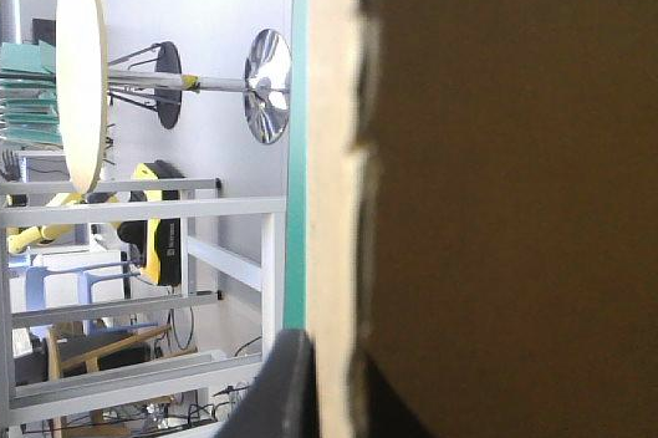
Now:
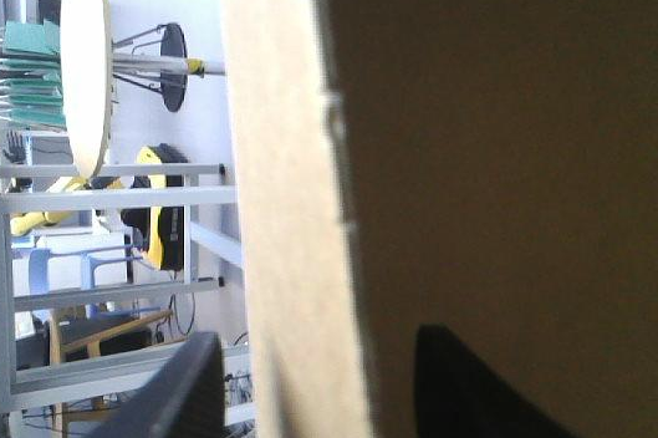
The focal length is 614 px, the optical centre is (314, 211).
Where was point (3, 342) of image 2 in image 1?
[1, 357]
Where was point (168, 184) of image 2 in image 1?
[165, 198]
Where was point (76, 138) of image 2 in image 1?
[72, 155]
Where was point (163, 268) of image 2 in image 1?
[160, 283]
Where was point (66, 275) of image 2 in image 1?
[63, 292]
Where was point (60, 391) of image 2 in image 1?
[60, 405]
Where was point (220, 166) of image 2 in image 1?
[217, 180]
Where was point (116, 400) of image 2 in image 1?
[115, 415]
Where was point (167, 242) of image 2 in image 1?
[164, 257]
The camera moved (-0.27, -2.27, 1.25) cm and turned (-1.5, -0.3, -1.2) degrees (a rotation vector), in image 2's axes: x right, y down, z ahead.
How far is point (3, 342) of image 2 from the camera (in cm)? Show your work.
In image 1: (1, 357)
Lens distortion: small
Without the rotation = (1, 357) rotated by (1.5, 0.3, 1.2) degrees = (4, 333)
Parallax in y = 333 - 342 = -9 px, too small to triangulate
Depth: about 170.8 cm
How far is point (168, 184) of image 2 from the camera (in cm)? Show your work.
In image 1: (165, 198)
Lens distortion: small
Without the rotation = (165, 198) rotated by (1.5, 0.3, 1.2) degrees = (169, 179)
Parallax in y = 179 - 184 = -5 px, too small to triangulate
Depth: about 319.2 cm
